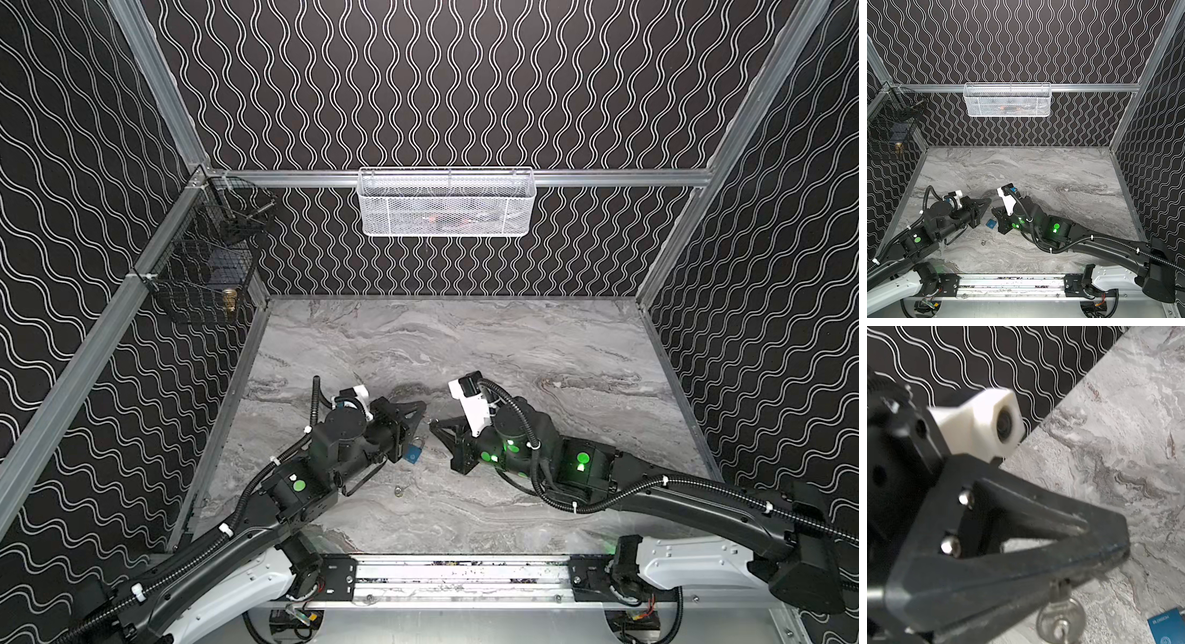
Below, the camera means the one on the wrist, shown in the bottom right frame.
depth of the spot at pixel (1015, 412): 20.2 cm
depth gap the spot at pixel (916, 500) vs the spot at pixel (1006, 581): 2.5 cm
the blue padlock at (1176, 632) camera depth: 27.9 cm
Euclidean the blue padlock at (1176, 632)–the spot at pixel (1015, 412): 25.5 cm
nearer item, the spot at pixel (943, 458) vs the spot at pixel (881, 610): The spot at pixel (881, 610)
depth reading for the spot at pixel (925, 378): 56.3 cm
